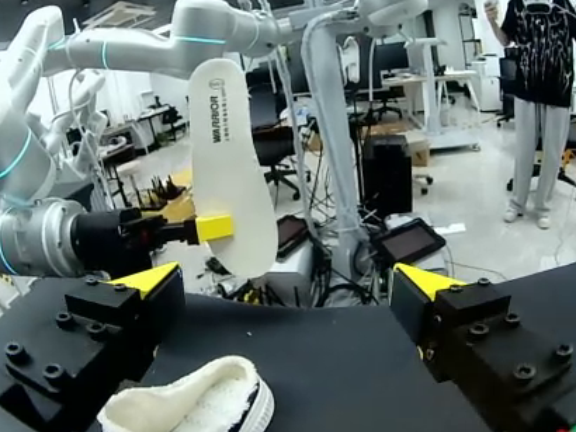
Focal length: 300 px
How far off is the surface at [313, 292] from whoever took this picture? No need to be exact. 127 cm
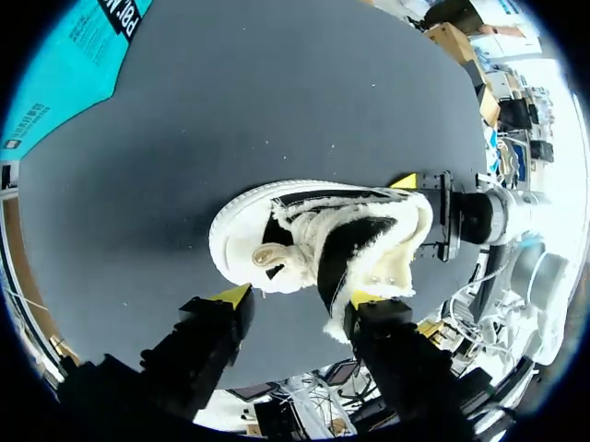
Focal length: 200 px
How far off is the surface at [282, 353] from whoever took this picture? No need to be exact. 24 cm
